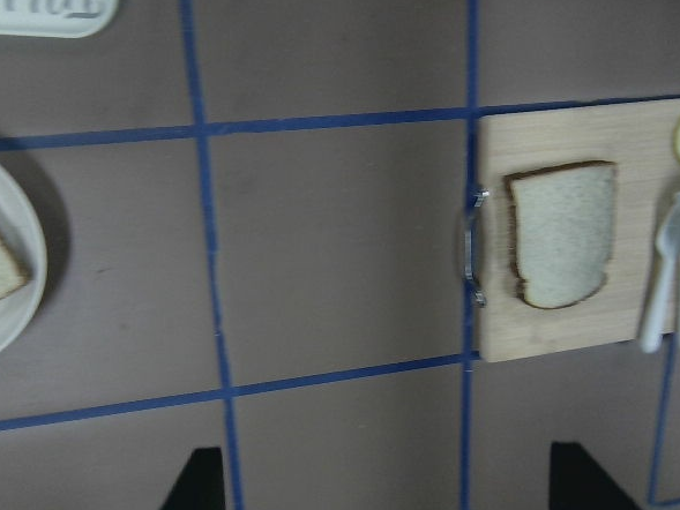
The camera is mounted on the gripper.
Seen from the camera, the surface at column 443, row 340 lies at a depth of 53 centimeters.
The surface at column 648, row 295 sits 55 centimeters from the camera.
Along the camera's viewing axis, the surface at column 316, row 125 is 46 centimeters out.
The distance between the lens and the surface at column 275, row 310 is 49 centimeters.
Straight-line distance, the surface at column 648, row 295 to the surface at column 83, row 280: 54 centimeters.
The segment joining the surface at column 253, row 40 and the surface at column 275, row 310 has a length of 23 centimeters.
